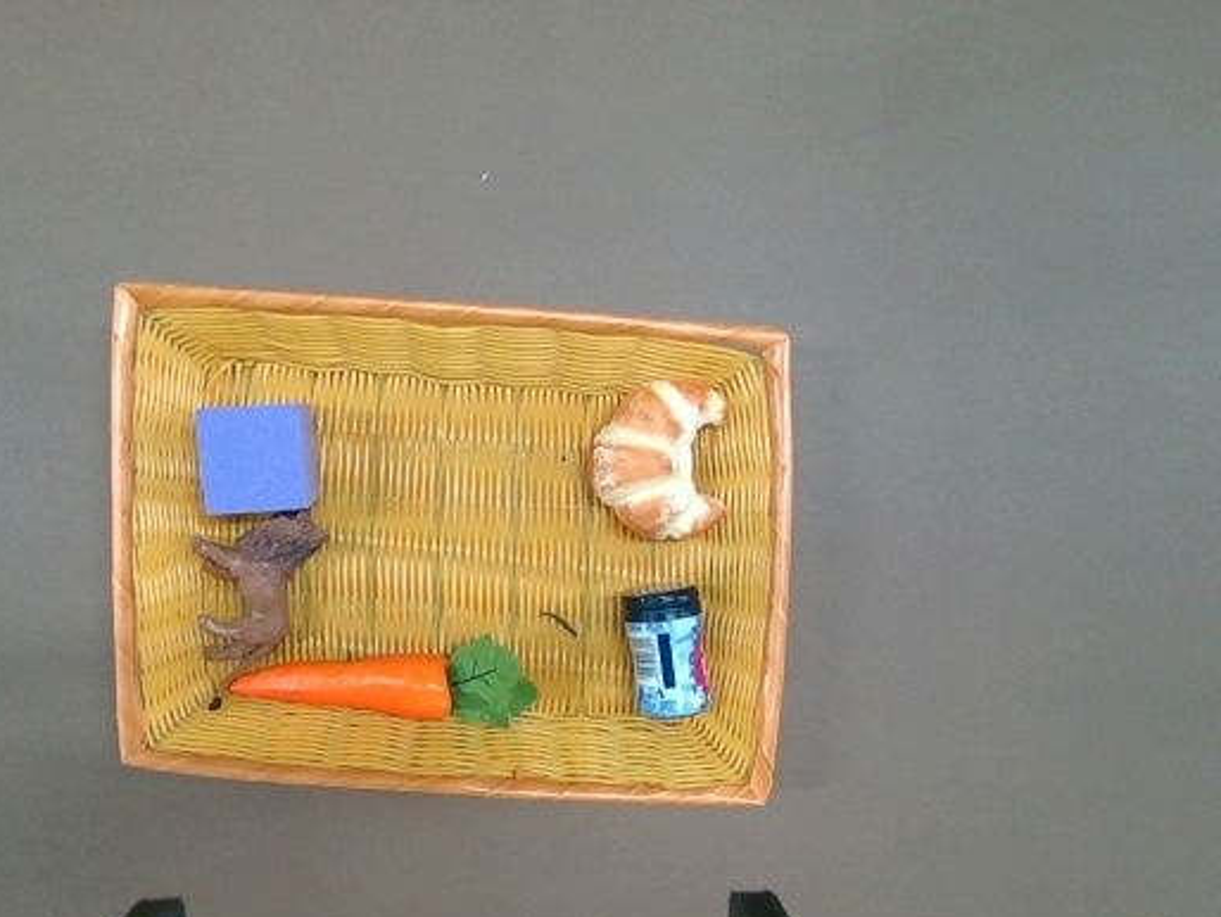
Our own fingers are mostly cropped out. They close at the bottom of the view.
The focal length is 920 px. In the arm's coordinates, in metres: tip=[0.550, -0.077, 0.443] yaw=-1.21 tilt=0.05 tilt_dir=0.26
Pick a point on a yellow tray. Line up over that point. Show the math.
Yellow tray: pixel (445, 312)
Where the gripper would land: (497, 621)
Offset right in the image ≈ -0.026 m
Offset up in the image ≈ 0.181 m
Image right, in the arm's axes = (cos(yaw), sin(yaw)) = (cos(-1.21), sin(-1.21)) = (0.353, -0.936)
Image up, in the arm's axes = (-sin(yaw), cos(yaw)) = (0.936, 0.353)
Move = offset right × image right + offset up × image up = -0.026 × (0.353, -0.936) + 0.181 × (0.936, 0.353) = (0.160, 0.088) m
New position = tip + move = (0.550, -0.077) + (0.160, 0.088) = (0.710, 0.011) m
Distance to move = √(0.160² + 0.088²) = 0.183 m
Already lined up (within 0.02 m)? 0.183 ≥ 0.02, so no
